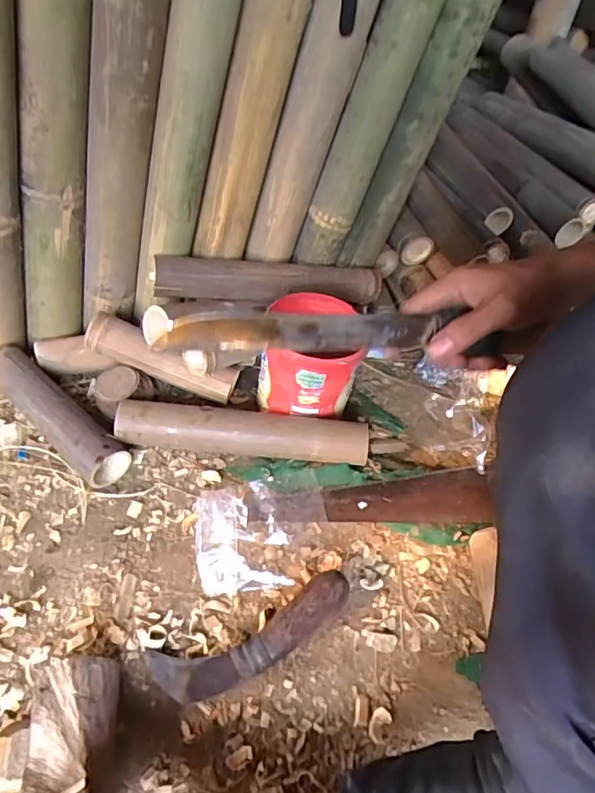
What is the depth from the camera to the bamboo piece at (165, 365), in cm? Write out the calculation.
Edges: (87, 327), (232, 389)
True size across the line of sight ≈ 22.4 cm
Size in the image = √((232 − 87)² + (389 − 327)²) = 158 px
Focal length ≈ 520 px
Depth = focal length × true size ÷ size in the image = 520 × 22.4 ÷ 158 = 73.7 cm
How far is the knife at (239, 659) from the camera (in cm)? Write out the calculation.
Edges: (153, 683), (348, 596)
True size across the line of sight ≈ 22.3 cm
Size in the image = √((348 − 153)² + (683 − 596)²) = 214 px
Depth = focal length × true size ÷ size in the image = 520 × 22.3 ÷ 214 = 54.2 cm
